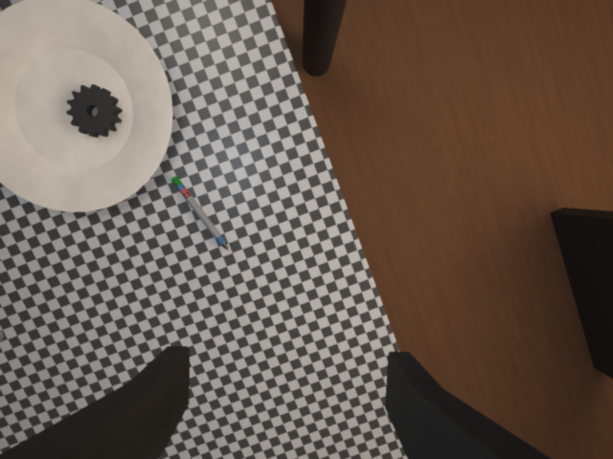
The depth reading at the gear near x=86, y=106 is 14.1 inches.
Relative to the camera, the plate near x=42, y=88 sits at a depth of 14.4 inches.
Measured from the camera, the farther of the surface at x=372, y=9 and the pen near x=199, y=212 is the surface at x=372, y=9.
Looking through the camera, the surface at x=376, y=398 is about 16.8 inches away.
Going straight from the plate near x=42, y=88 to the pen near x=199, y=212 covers 8.6 inches.
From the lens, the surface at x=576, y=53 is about 41.7 inches away.
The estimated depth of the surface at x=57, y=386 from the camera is 16.3 inches.
